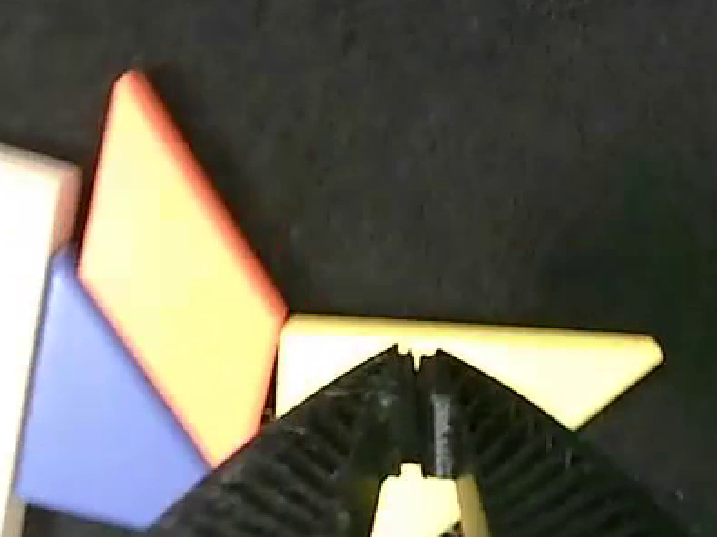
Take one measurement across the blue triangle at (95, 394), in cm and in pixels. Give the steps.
True span: about 2.8 cm
Edge pixels: (22, 443), (139, 366)
Span in the image = sqrt((139 - 22)^2 + (443 - 366)^2) = 140 px
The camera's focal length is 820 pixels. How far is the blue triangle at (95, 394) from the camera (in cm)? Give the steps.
Distance from the camera = focal length * true span / span in the image = 820 * 2.8 / 140 = 16.4 cm
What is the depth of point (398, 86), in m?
0.146
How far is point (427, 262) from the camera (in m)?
0.155
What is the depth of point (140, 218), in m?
0.149
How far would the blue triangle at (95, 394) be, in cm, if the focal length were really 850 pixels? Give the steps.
Distance from the camera = focal length * true span / span in the image = 850 * 2.8 / 140 = 17.0 cm
